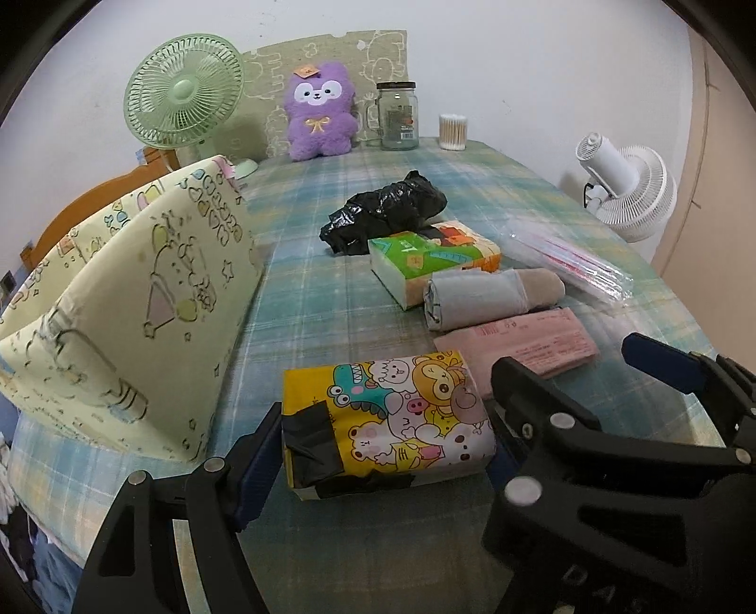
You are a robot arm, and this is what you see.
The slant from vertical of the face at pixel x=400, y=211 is 27 degrees.
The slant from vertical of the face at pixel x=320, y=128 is 16 degrees.
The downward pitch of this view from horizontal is 43 degrees.
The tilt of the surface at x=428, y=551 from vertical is 90 degrees.
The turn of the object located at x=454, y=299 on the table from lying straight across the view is 6 degrees.
